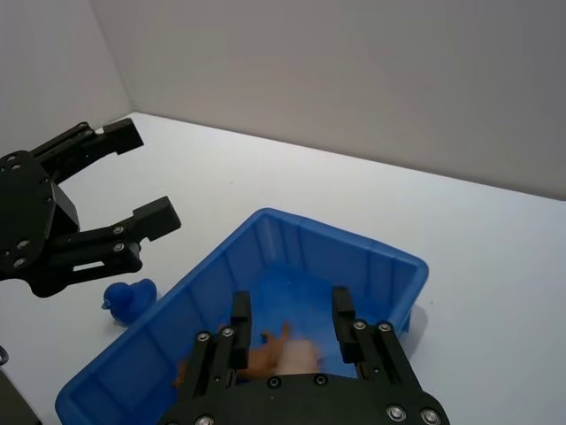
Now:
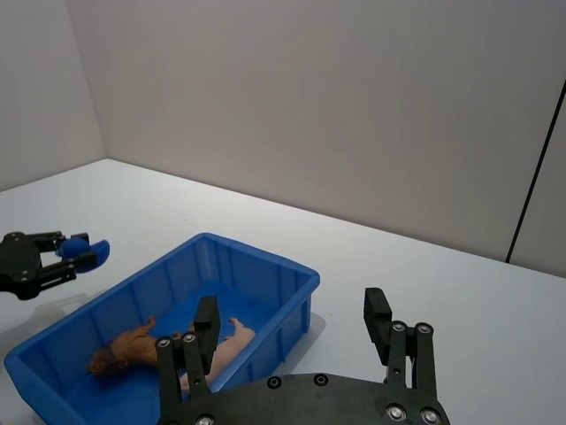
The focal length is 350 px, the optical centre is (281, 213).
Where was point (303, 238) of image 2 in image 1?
[378, 199]
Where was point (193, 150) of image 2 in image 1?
[231, 97]
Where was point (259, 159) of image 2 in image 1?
[314, 102]
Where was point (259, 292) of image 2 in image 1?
[340, 278]
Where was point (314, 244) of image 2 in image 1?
[393, 206]
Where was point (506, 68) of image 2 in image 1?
out of view
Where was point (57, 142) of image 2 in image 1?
[80, 101]
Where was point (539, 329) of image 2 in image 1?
out of view
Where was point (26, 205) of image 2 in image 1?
hidden
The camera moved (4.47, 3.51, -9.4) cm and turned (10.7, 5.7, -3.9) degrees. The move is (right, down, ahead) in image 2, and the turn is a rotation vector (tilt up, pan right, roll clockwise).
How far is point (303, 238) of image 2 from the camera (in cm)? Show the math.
Match in image 1: (378, 199)
Lens distortion: small
With the camera's turn undone = (378, 199) rotated by (-10.7, -5.7, 3.9) degrees = (341, 270)
Parallax in x = 341 - 303 = 38 px
Pixels from centre = 341 - 281 = 60 px
Depth = (focal length * move right - pixels from centre * move ahead) / parallax = (350 * 4.47 - 60 * (-9.4)) / 38 = (1564.5 - (-564)) / 38 = 2128.5 / 38 = 56.0 cm
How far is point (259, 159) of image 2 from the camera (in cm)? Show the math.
Match in image 1: (314, 102)
Lens distortion: small
With the camera's turn undone = (314, 102) rotated by (-10.7, -5.7, 3.9) degrees = (283, 172)
Parallax in x = 283 - 259 = 24 px
Pixels from centre = 283 - 281 = 2 px
Depth = (focal length * move right - pixels from centre * move ahead) / parallax = (350 * 4.47 - 2 * (-9.4)) / 24 = (1564.5 - (-18.8)) / 24 = 1583.3 / 24 = 66.0 cm
